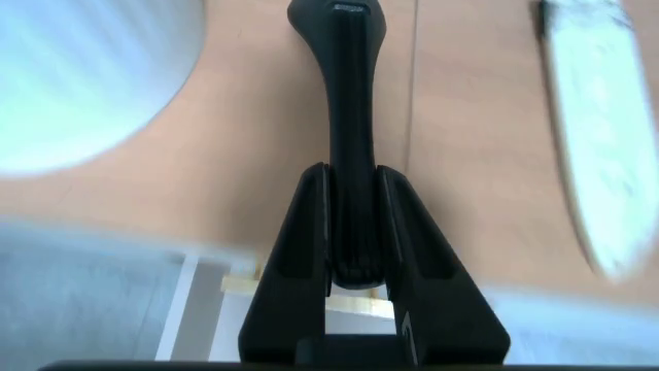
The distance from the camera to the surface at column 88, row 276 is 100.3 cm.
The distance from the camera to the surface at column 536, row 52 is 24.4 cm.
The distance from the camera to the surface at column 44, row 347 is 92.9 cm.
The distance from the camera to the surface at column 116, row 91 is 16.7 cm.
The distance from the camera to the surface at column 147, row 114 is 19.5 cm.
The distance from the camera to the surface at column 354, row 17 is 15.1 cm.
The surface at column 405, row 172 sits 20.5 cm from the camera.
